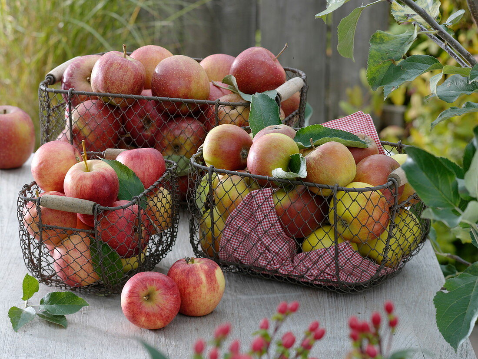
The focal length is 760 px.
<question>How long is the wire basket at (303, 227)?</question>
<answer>12.3 inches</answer>
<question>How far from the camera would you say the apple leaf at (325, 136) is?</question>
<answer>40.6 inches</answer>
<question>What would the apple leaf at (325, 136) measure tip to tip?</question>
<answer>3.7 inches</answer>
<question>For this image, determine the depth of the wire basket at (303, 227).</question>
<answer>39.5 inches</answer>
